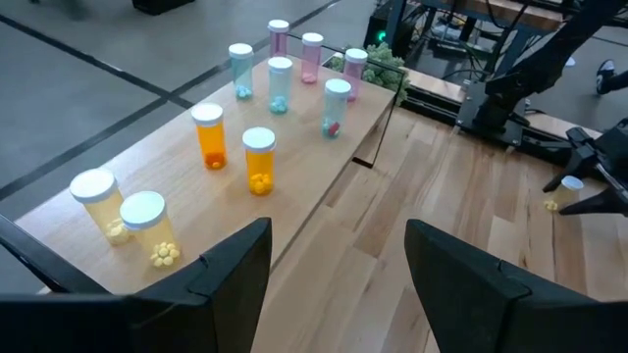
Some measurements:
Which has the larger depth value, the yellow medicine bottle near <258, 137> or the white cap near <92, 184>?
the yellow medicine bottle
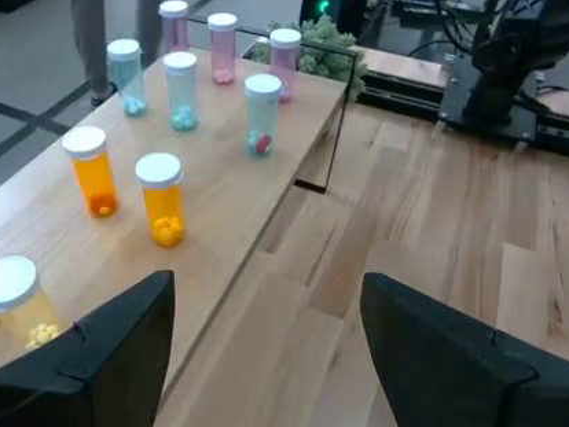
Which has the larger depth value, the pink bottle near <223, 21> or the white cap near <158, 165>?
the pink bottle
